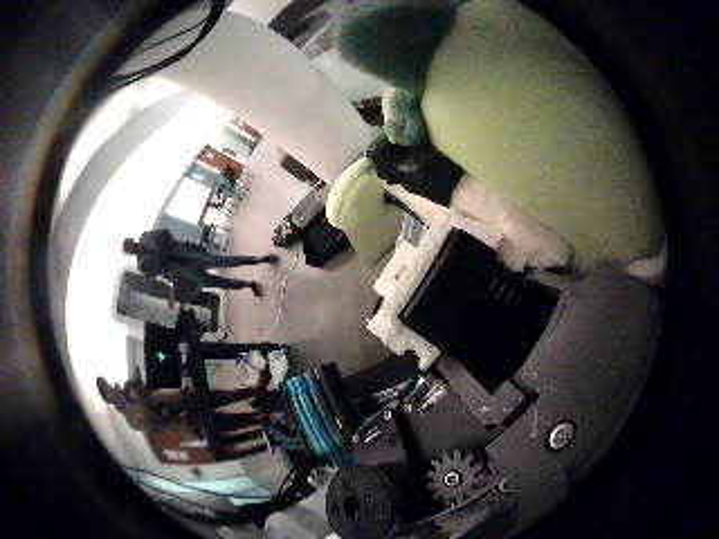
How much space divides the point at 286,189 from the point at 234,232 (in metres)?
2.269

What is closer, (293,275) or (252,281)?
(293,275)

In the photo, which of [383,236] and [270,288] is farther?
[270,288]

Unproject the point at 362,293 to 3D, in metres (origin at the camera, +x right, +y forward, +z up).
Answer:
(0.044, 1.171, -0.198)

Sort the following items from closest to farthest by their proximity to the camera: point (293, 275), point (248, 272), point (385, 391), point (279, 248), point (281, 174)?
point (385, 391) → point (293, 275) → point (279, 248) → point (248, 272) → point (281, 174)

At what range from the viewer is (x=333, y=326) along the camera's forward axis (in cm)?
123.3

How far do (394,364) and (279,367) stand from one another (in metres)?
0.906

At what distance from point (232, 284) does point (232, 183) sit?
4.011 m

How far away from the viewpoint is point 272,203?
8.520 feet

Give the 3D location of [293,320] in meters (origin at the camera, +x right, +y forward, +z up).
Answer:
(-0.600, 1.505, -0.524)

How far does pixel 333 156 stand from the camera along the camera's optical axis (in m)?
1.033

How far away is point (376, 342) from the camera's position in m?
1.018

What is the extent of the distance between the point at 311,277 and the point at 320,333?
0.507 meters

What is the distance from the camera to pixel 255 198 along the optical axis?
10.967 ft

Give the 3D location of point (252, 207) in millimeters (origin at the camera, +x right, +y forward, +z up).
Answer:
(-2260, 3227, 1244)

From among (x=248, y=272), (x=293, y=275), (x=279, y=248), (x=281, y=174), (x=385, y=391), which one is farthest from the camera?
(x=281, y=174)

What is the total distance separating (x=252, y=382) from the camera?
40.11 inches

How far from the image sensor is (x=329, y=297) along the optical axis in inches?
52.31

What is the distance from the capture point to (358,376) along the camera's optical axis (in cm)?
65.2

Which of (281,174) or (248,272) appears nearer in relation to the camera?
(248,272)

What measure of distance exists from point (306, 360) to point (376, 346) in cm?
68.4

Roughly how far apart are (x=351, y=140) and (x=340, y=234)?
0.678m

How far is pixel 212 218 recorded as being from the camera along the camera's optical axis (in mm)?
3779
